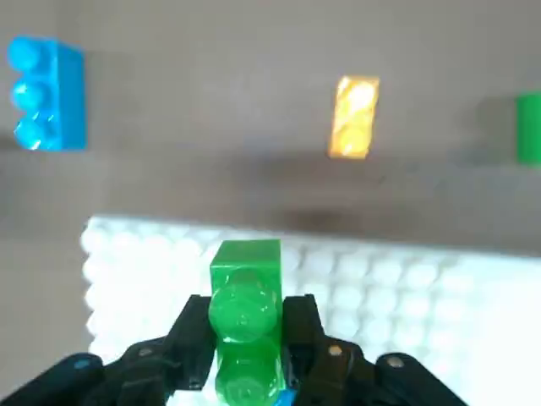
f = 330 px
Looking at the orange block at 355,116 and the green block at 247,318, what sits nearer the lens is the green block.
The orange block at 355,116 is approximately 3.3 cm in width.
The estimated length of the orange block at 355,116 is 6.3 cm.
